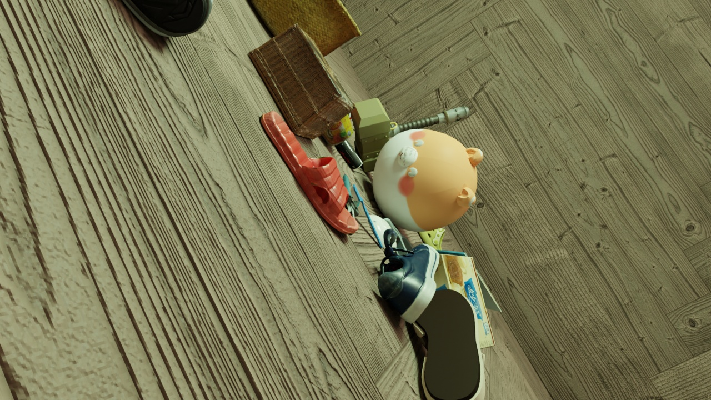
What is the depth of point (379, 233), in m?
1.122
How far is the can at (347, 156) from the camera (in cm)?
126.4
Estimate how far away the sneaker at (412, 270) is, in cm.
96.3
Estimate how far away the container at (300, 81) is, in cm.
99.8
